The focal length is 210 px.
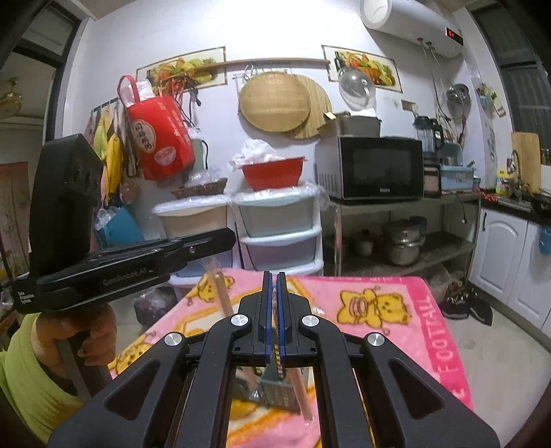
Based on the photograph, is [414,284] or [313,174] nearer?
[414,284]

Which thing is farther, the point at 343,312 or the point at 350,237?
the point at 350,237

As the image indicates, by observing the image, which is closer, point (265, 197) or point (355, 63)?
point (265, 197)

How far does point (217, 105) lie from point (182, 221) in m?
0.668

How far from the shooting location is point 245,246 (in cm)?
88.9

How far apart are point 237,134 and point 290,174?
43.6cm

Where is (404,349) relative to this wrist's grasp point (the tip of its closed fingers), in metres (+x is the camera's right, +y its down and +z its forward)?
(0.289, 0.236, 0.214)

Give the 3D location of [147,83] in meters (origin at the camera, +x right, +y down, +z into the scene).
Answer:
(-0.576, -0.651, 0.674)

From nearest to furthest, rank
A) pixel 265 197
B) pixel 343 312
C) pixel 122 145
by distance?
1. pixel 343 312
2. pixel 265 197
3. pixel 122 145

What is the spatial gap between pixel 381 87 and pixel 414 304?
1.317 metres

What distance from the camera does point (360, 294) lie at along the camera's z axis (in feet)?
1.918

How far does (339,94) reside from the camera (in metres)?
1.040

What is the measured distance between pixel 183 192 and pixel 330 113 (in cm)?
72.3

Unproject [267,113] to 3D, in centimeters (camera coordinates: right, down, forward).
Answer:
(-3.1, -58.8, 99.4)

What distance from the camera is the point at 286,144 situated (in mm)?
1084

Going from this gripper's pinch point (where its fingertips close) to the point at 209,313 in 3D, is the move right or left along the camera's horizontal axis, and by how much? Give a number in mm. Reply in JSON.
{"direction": "left", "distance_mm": 193}

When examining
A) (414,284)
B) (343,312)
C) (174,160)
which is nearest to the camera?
(343,312)

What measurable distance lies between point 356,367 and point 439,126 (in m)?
1.263

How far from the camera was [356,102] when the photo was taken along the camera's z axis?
1.025 metres

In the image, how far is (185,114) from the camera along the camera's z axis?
3.196 feet

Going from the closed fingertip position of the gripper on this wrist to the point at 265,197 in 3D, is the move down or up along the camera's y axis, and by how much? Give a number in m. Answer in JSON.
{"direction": "up", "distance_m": 0.141}

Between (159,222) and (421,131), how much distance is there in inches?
55.24

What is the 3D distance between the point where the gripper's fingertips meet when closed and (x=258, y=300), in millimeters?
32

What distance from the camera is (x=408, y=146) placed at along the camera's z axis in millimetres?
712

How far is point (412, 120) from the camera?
1.109 m

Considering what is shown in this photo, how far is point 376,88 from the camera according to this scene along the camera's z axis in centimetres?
104.9

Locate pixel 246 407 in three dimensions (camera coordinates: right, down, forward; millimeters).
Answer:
(-50, 328, 277)
